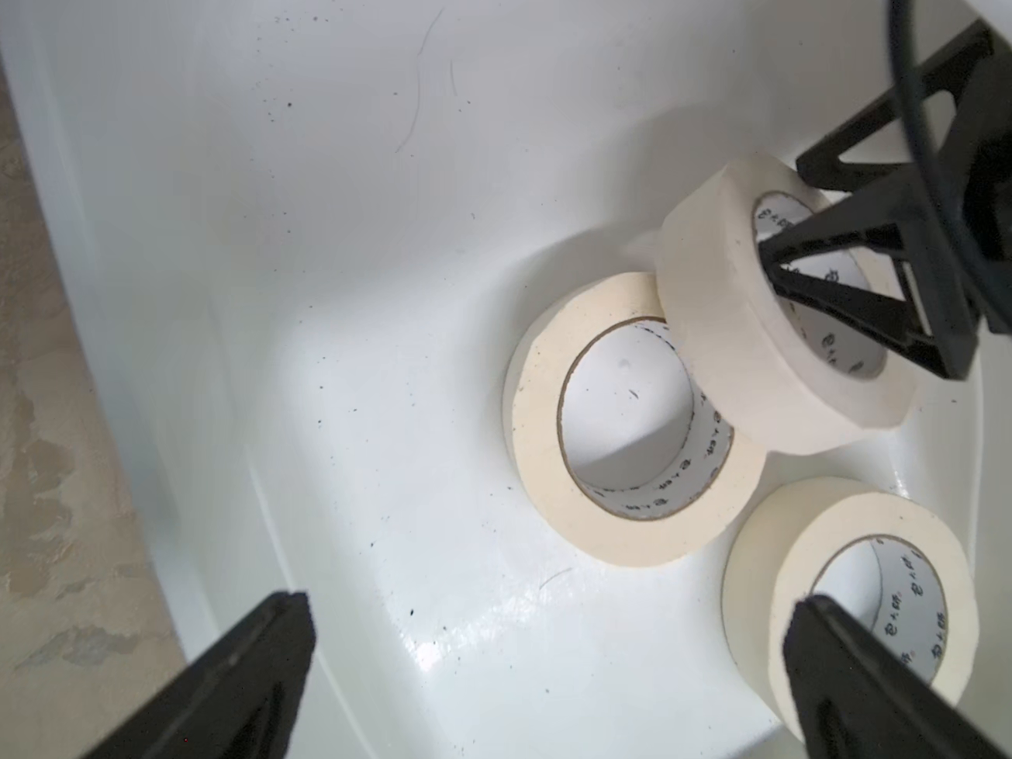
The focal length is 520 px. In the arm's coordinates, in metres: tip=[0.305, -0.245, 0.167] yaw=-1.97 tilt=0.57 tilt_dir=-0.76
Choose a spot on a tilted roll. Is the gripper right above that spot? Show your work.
Tilted roll: at (727, 325)
Spot straight below the gripper: (489, 465)
Gap right in the image ≈ 0.080 m
Gap up in the image ≈ 0.057 m
Image right, in the arm's axes = (cos(yaw), sin(yaw)) = (cos(-1.97), sin(-1.97)) = (-0.389, -0.921)
Image up, in the arm's axes = (-sin(yaw), cos(yaw)) = (0.921, -0.389)
Move = gap right * image right + gap up * image up = 0.080 * (-0.389, -0.921) + 0.057 * (0.921, -0.389) = (0.021, -0.096) m
Target = tip + move = (0.305, -0.245) + (0.021, -0.096) = (0.326, -0.341) m
Length of the move = sqrt(0.021^2 + (-0.096)^2) = 0.098 m
Lined up (within 0.02 m)? 0.098 >= 0.02, so no
